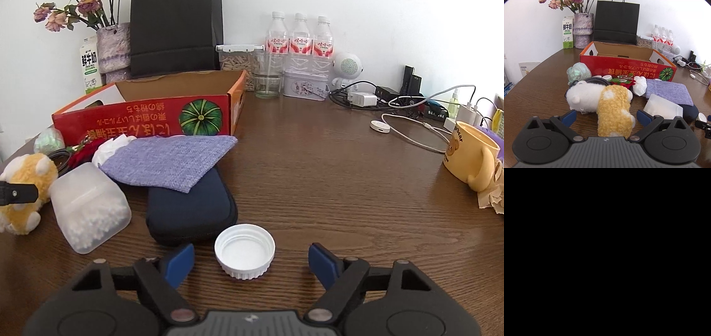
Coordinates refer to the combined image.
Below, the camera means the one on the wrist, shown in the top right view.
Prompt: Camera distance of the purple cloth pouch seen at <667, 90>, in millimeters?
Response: 226 mm

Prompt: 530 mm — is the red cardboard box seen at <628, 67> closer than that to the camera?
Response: yes

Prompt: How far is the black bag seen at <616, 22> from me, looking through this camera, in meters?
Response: 0.472 m

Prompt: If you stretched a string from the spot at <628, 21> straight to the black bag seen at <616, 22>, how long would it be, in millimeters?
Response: 71 mm

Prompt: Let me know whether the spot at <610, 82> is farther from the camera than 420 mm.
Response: no

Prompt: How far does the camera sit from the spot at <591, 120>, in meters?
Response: 0.179 m

